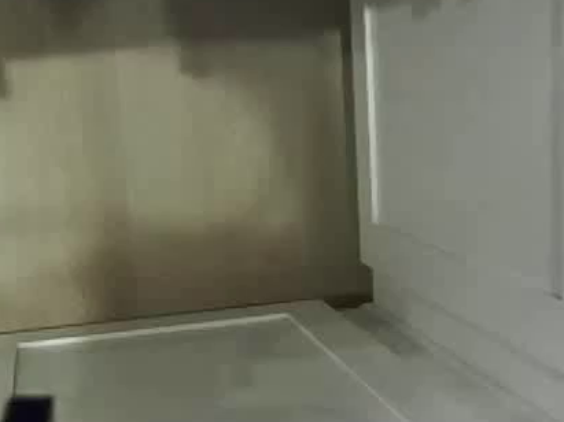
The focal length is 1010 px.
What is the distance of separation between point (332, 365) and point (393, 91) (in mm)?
318

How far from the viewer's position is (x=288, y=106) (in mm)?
1309

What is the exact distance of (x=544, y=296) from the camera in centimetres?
81.2

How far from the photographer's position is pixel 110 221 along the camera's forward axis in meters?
1.278

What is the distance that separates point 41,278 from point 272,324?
310mm

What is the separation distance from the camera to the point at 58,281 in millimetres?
1272

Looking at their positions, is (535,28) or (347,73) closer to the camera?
(535,28)

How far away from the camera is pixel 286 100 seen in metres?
1.307

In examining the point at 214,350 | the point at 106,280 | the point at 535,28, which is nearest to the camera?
the point at 535,28

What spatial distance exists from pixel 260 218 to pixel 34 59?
347 mm

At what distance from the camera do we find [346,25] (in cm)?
131.4

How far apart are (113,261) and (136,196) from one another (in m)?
0.088

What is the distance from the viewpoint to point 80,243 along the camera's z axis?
1.273m

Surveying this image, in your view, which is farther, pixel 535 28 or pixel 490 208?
pixel 490 208

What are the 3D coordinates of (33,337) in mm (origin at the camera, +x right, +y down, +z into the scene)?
(-295, 150, 1167)

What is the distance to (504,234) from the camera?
883 mm

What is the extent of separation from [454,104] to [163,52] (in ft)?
1.437

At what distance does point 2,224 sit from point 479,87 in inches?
24.83

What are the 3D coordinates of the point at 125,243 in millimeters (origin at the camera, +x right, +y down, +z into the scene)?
(-201, 41, 1284)

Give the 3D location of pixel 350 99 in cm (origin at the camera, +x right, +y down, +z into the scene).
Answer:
(8.2, -13.9, 132.6)

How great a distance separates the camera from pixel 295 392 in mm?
919

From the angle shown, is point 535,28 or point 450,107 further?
point 450,107

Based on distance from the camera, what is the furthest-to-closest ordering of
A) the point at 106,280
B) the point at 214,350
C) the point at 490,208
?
the point at 106,280 > the point at 214,350 > the point at 490,208
